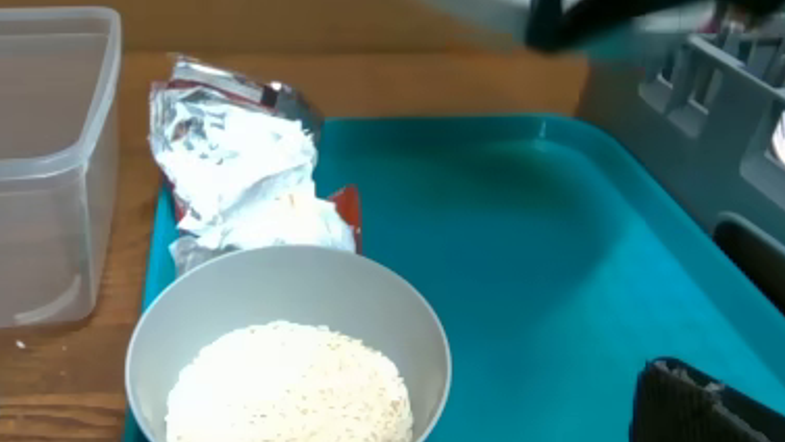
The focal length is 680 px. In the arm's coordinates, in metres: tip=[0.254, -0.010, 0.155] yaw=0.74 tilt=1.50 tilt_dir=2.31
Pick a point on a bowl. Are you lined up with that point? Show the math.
Bowl: at (286, 380)
Spot straight below the gripper: below the image
Offset right in the image ≈ -0.006 m
Offset up in the image ≈ 0.127 m
Image right, in the arm's axes = (cos(yaw), sin(yaw)) = (cos(0.74), sin(0.74)) = (0.738, 0.674)
Image up, in the arm's axes = (-sin(yaw), cos(yaw)) = (-0.674, 0.738)
Move = offset right × image right + offset up × image up = -0.006 × (0.738, 0.674) + 0.127 × (-0.674, 0.738) = (-0.090, 0.090) m
New position = tip + move = (0.254, -0.010) + (-0.090, 0.090) = (0.164, 0.080) m
Length of the move = √((-0.090)² + 0.090²) = 0.127 m
Lined up (within 0.02 m)? 0.127 ≥ 0.02, so no
